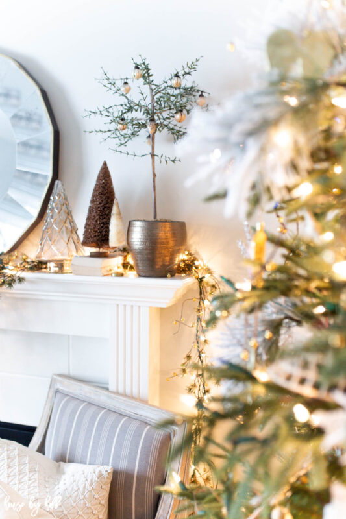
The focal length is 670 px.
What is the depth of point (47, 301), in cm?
232.3
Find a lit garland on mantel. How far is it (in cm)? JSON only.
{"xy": [198, 353], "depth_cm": 227.2}
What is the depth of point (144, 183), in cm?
231.4
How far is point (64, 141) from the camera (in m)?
2.390
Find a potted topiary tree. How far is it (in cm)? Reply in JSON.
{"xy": [150, 121], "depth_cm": 213.2}
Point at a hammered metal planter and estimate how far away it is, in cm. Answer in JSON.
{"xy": [156, 246], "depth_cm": 209.1}
